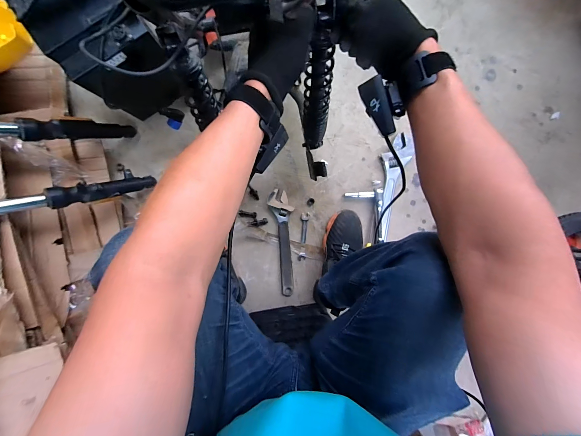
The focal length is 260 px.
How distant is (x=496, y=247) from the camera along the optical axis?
0.675 feet

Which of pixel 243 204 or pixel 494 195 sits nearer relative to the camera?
pixel 494 195

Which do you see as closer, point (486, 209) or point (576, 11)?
point (486, 209)

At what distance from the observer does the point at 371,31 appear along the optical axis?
0.293m

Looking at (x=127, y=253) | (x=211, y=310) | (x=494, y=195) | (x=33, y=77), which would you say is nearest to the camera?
(x=127, y=253)

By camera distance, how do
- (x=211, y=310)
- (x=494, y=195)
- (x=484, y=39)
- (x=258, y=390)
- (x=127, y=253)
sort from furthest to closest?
(x=484, y=39) > (x=258, y=390) > (x=211, y=310) > (x=494, y=195) > (x=127, y=253)

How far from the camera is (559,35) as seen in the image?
721 mm

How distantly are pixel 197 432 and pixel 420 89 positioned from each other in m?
0.473

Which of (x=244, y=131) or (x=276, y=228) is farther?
(x=276, y=228)

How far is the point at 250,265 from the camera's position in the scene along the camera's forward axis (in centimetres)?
71.5

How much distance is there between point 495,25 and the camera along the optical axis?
691 millimetres

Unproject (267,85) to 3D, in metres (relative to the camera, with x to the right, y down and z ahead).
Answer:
(-0.024, -0.142, 0.278)

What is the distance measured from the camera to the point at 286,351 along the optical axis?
45.7 cm

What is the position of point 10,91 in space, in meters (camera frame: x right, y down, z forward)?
(-0.640, -0.288, 0.598)

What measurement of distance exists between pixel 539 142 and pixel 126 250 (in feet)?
3.463

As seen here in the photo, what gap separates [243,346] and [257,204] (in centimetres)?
40.8

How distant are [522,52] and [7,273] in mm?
1331

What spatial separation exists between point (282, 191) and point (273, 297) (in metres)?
0.300

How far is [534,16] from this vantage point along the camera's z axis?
0.702 meters

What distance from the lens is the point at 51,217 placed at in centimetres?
59.4

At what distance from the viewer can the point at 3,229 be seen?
18.78 inches

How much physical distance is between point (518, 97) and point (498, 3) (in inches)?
9.92

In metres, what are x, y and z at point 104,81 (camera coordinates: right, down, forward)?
(-0.349, -0.255, 0.487)
